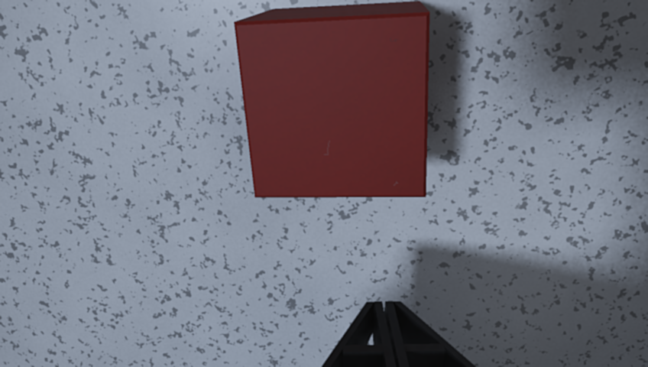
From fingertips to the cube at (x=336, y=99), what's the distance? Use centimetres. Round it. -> Approx. 5 cm.
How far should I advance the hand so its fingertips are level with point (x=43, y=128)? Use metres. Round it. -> Approx. 0.05 m.
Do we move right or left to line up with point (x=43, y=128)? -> Left.
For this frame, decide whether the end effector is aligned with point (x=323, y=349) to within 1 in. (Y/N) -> N.
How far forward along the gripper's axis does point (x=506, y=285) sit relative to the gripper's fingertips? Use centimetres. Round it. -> Approx. 3 cm.
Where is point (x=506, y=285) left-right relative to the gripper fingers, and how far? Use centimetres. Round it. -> 4 cm right.
